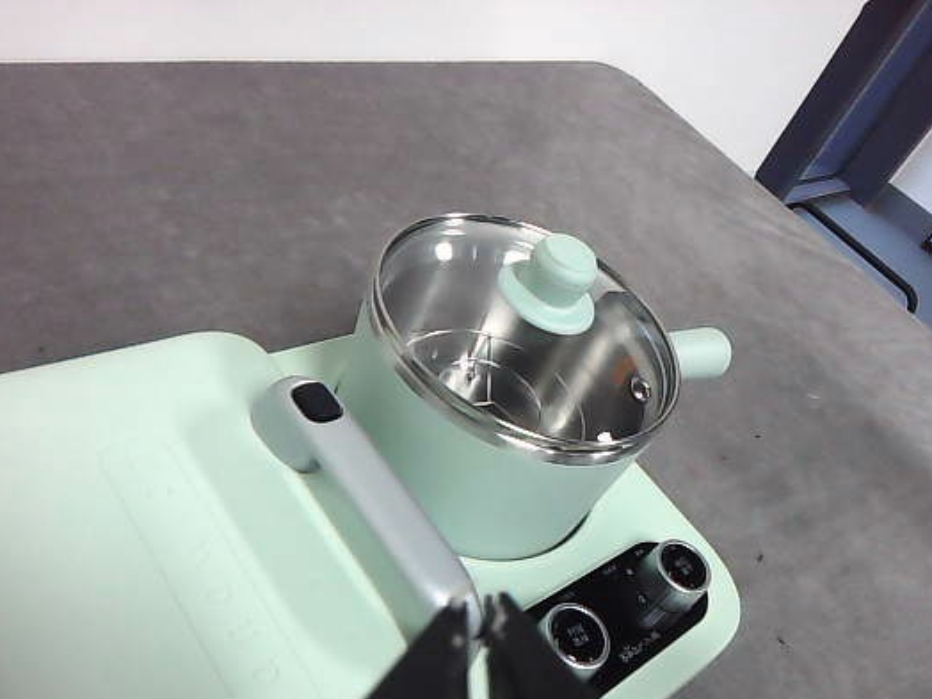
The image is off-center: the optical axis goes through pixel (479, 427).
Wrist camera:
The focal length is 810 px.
**How far and in which direction is the lid from the gripper's fingertips? Give it as x, y, z in cm using camera axes x right, y down, z forward.**
(1.3, -8.0, 26.9)

**Identify the knob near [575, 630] and give its position relative to the camera as x, y, z in cm, using the axes x right, y down, z forward.**
(4.3, 9.1, 36.3)

